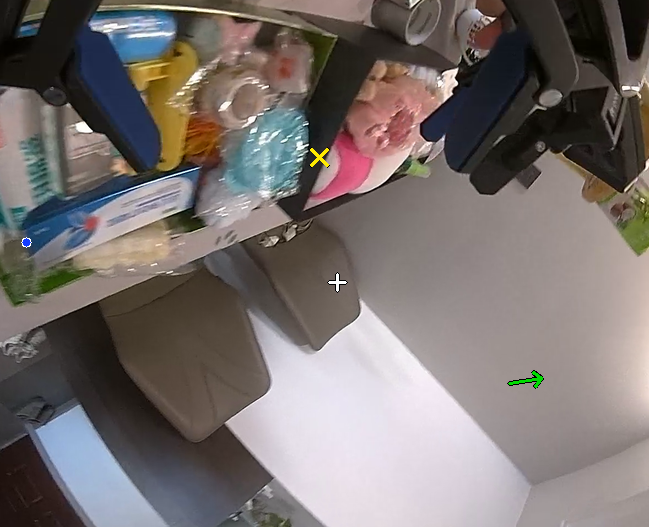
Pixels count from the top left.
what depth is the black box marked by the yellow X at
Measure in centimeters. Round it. Roughly 30 cm.
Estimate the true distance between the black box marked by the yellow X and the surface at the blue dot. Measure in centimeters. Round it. Close to 25 cm.
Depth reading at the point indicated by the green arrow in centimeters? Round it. Roughly 114 cm from the viewpoint.
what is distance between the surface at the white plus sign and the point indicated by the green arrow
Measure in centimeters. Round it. approx 100 cm
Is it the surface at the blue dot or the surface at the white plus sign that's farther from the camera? The surface at the white plus sign is the more distant one.
